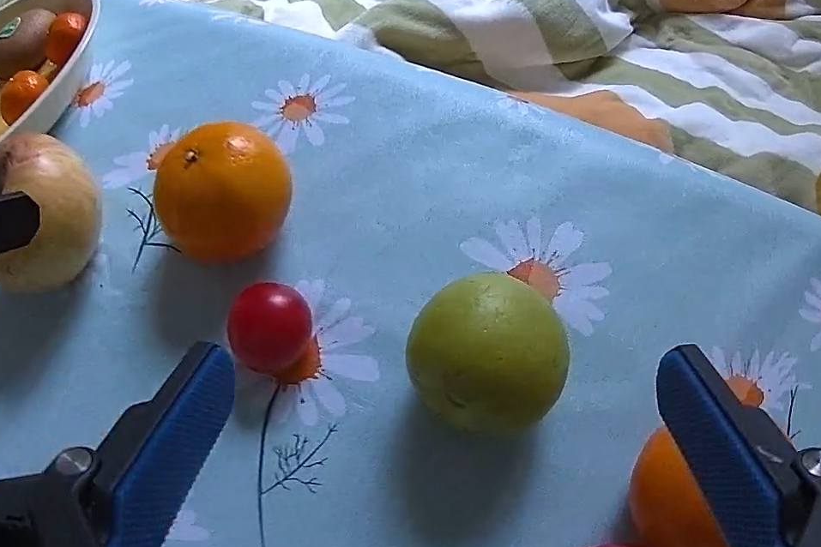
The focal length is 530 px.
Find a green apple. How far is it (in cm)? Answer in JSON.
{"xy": [485, 344], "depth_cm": 14.4}
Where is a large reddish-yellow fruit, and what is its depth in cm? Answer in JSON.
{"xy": [224, 185], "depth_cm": 17.9}
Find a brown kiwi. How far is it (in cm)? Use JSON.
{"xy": [19, 50], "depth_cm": 26.0}
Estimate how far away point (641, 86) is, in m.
0.522
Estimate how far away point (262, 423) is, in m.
0.172
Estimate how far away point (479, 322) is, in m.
0.147
